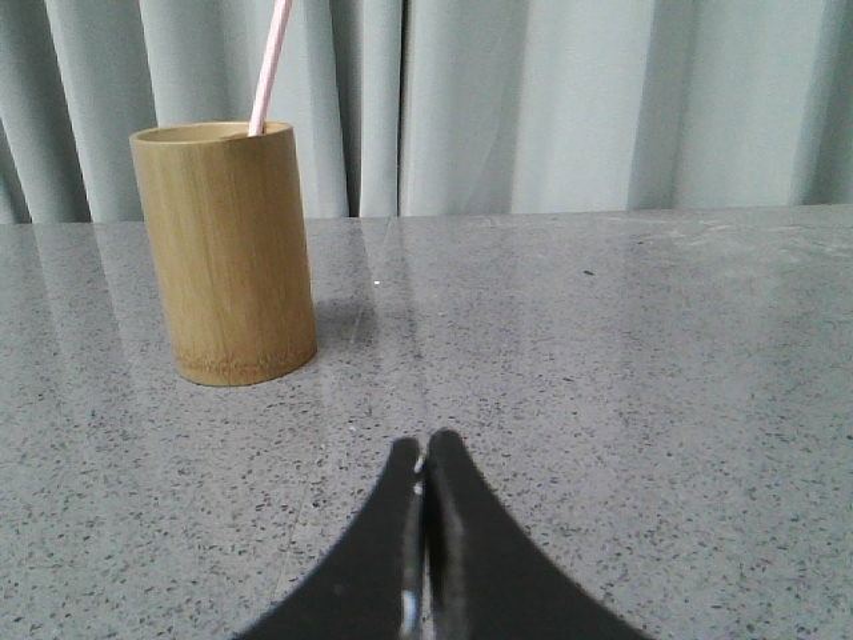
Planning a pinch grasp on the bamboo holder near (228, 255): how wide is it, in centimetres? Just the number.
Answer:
7.5
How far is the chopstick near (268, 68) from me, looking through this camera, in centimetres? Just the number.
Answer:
36.8
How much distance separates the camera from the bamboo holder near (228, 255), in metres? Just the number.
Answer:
0.320
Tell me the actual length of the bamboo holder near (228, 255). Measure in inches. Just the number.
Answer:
5.8
